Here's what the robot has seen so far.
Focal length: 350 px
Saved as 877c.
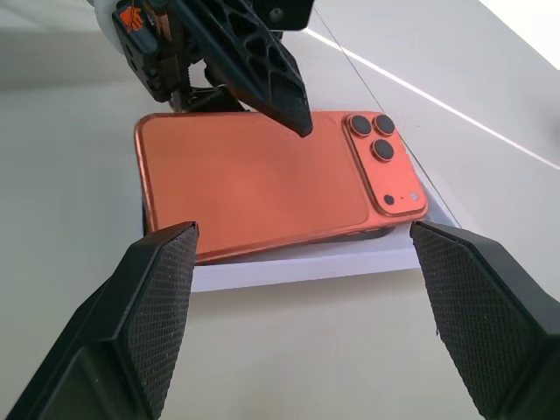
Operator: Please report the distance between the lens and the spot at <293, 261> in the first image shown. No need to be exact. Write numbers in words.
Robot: Nineteen centimetres.
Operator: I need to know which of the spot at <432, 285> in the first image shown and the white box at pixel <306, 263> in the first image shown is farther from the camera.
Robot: The white box at pixel <306, 263> in the first image shown.
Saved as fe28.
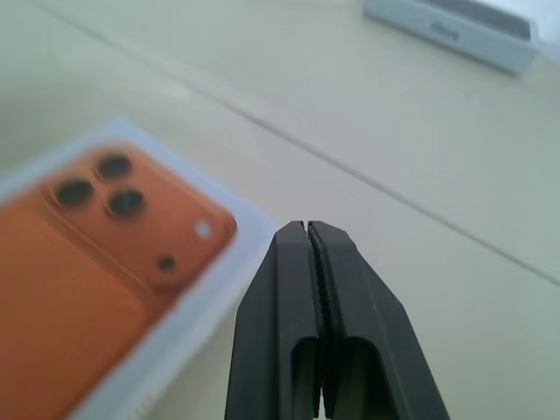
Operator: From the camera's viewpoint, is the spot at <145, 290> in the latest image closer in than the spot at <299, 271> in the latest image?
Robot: No.
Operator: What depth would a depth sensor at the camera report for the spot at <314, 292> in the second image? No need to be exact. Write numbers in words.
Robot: Seven centimetres.
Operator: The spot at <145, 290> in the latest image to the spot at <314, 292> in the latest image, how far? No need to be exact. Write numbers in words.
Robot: Nine centimetres.
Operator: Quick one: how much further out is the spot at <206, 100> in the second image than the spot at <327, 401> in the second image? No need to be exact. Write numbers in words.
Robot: Twenty centimetres.
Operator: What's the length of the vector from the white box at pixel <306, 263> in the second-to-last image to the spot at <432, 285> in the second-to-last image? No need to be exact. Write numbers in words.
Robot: Eleven centimetres.
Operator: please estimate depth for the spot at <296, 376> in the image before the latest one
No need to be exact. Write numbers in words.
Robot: Sixteen centimetres.
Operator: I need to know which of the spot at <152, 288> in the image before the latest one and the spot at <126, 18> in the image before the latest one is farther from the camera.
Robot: The spot at <126, 18> in the image before the latest one.
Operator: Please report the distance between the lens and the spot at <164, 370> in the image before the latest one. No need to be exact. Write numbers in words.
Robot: Seven centimetres.
